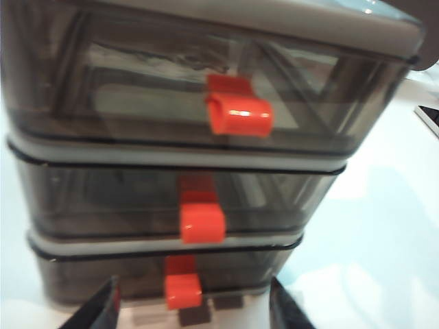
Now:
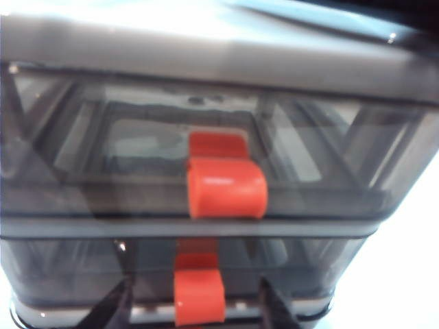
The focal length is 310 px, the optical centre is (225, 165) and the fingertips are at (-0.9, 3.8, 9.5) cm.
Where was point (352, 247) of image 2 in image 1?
[325, 184]
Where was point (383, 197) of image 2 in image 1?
[348, 140]
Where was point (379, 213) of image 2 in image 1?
[346, 152]
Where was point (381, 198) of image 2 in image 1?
[347, 140]
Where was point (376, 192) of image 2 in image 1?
[343, 137]
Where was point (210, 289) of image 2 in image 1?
[213, 215]
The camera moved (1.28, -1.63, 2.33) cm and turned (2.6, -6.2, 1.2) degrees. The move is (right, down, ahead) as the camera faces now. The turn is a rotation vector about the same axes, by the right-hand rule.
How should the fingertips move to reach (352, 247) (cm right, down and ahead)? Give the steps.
Same point in image 1: (325, 184)
Lens distortion: small
With the camera's turn undone = (325, 184) rotated by (-2.6, 6.2, -1.2) degrees = (365, 197)
Parallax in y = 197 - 247 = -50 px
Pixels from centre = 197 - 165 = 32 px
Depth = (focal length * move down - pixels from centre * move ahead) / parallax = (310 * (-1.63) - 32 * 2.33) / (-50) = (-505.3 - 74.56) / (-50) = -579.86 / (-50) = 11.6 cm
Right of the camera = (x - centre x) * depth / focal length = (352 - 225) * 11.6 / 310 = 4.8 cm
Down from the camera = (y - centre y) * depth / focal length = (247 - 165) * 11.6 / 310 = 3.1 cm
Offset = (right, down, depth) - fingertips = (4.8, 3.1, 11.6) - (-0.9, 3.8, 9.5) = (5.7, -0.7, 2.1) cm
Between the fingers? no
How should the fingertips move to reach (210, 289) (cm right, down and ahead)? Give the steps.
Same point in image 1: (213, 215)
Lens distortion: small
With the camera's turn undone = (213, 215) rotated by (-2.6, 6.2, -1.2) degrees = (248, 230)
Parallax in y = 230 - 289 = -59 px
Pixels from centre = 230 - 165 = 65 px
Depth = (focal length * move down - pixels from centre * move ahead) / parallax = (310 * (-1.63) - 65 * 2.33) / (-59) = (-505.3 - 151.45) / (-59) = -656.75 / (-59) = 11.1 cm
Right of the camera = (x - centre x) * depth / focal length = (210 - 225) * 11.1 / 310 = -0.5 cm
Down from the camera = (y - centre y) * depth / focal length = (289 - 165) * 11.1 / 310 = 4.4 cm
Offset = (right, down, depth) - fingertips = (-0.5, 4.4, 11.1) - (-0.9, 3.8, 9.5) = (0.4, 0.6, 1.6) cm
Between the fingers? maybe
